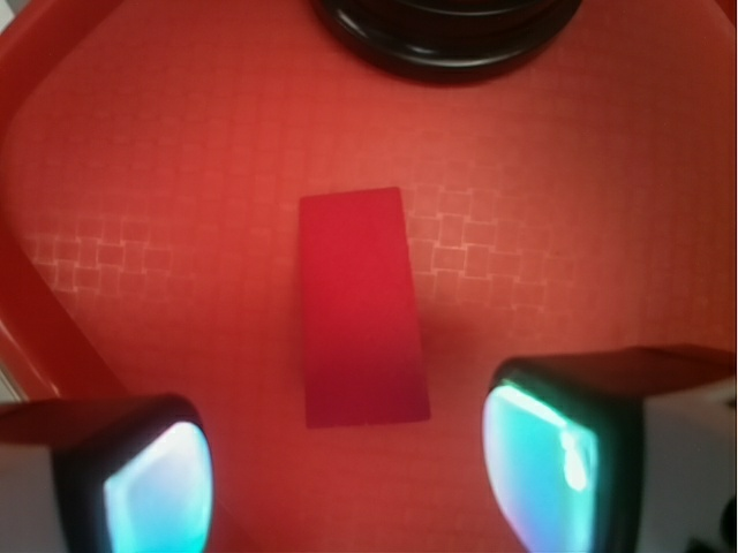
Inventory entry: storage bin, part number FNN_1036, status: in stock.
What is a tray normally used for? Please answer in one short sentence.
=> A tray is normally used for carrying or holding items.
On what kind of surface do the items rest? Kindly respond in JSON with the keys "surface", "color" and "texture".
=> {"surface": "tray", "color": "red", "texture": "woven pattern"}
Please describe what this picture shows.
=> A red rectangular block lies on a textured red tray, with a round, glossy black object at the top edge and two gripper fingers with shiny, bluish pads in the lower corners.
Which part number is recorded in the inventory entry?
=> FNN_1036
Need depth of the point at (444,33) from the camera. Roughly is fine.
=> 0.10 metres
